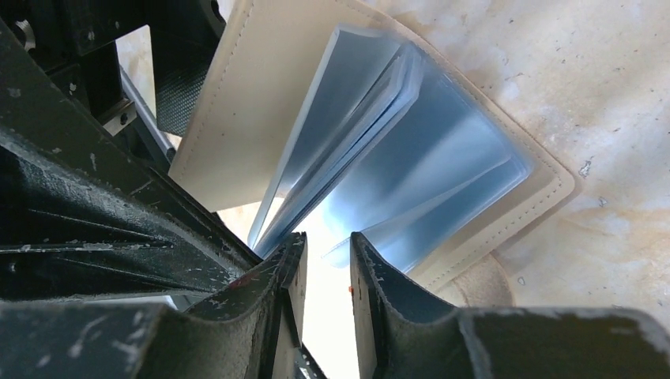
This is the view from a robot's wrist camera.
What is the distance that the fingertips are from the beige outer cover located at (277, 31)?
From the end effector fingertips to the beige outer cover located at (277, 31) it is 84 millimetres.
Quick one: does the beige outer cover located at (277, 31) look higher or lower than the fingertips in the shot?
In the shot, the beige outer cover located at (277, 31) appears higher than the fingertips.
